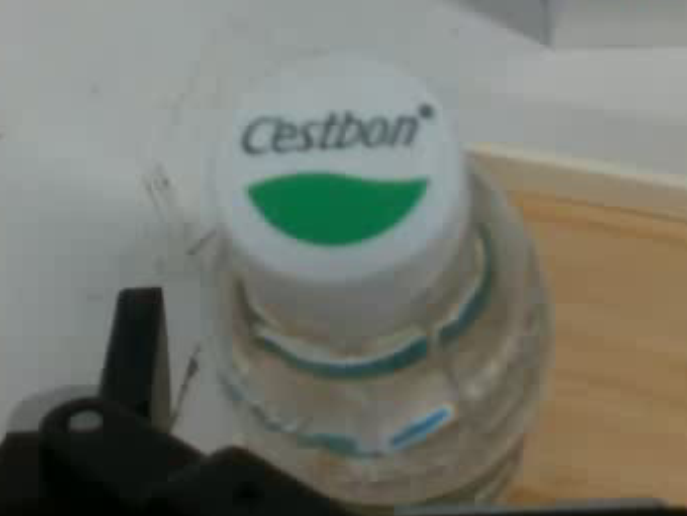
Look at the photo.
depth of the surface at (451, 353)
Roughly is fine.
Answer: 180 millimetres
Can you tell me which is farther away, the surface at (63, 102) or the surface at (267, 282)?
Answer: the surface at (63, 102)
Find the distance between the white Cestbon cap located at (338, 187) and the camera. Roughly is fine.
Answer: 147 millimetres
